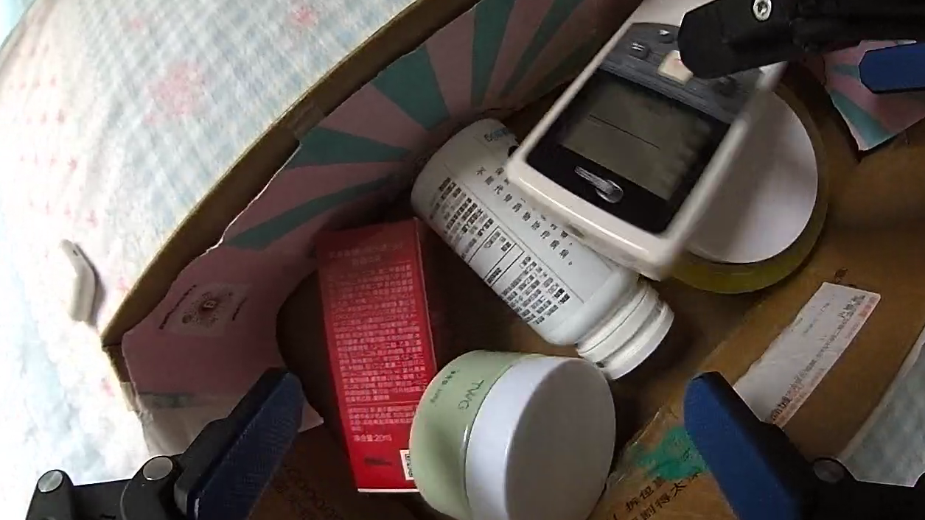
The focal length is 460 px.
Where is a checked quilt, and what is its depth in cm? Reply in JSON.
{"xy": [149, 37], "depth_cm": 22.9}
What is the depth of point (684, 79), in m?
0.127
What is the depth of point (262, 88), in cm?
21.7
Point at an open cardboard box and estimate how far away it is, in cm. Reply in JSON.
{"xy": [887, 251], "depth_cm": 12.3}
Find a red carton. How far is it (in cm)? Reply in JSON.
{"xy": [378, 354], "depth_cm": 15.8}
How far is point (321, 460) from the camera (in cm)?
16.7
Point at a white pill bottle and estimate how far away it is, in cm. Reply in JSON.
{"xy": [518, 251], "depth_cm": 15.6}
